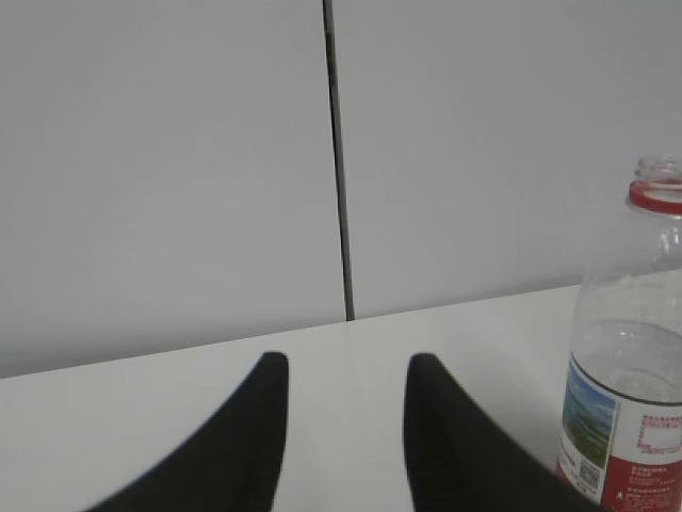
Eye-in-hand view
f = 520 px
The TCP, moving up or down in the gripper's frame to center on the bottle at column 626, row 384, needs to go 6.6 centimetres down.
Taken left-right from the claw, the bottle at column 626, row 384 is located 12.1 centimetres to the right.
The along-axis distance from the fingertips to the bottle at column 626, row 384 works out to 9.4 centimetres.
